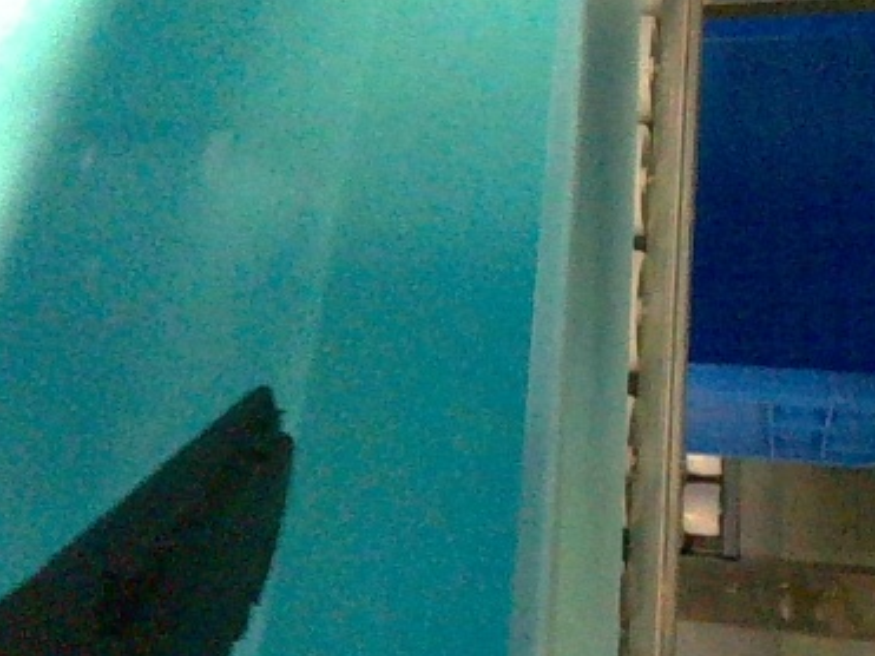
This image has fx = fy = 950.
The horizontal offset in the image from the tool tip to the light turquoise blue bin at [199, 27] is 11 centimeters to the left.
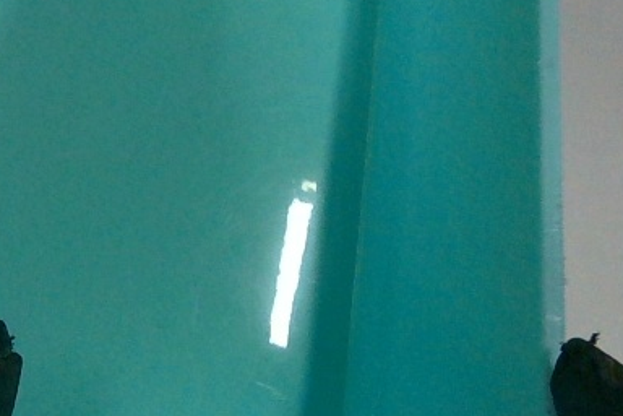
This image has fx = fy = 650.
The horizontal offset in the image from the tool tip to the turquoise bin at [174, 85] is 3 centimeters to the left.
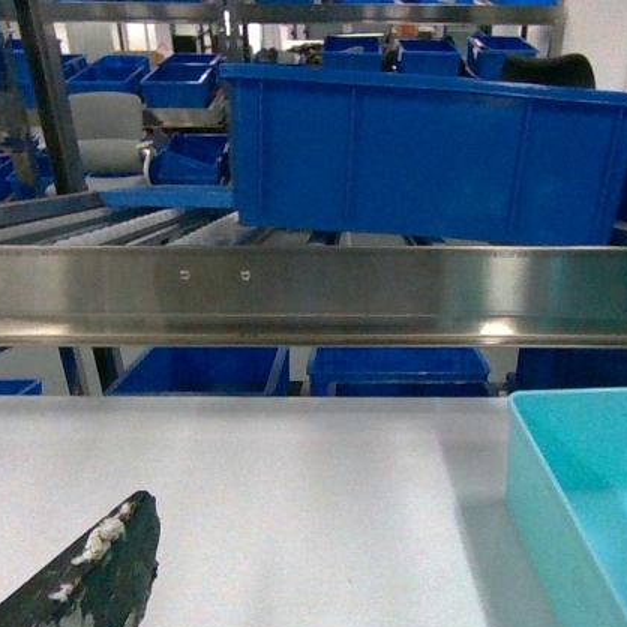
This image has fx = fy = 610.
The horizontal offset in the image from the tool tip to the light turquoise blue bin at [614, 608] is 12 centimeters to the right.
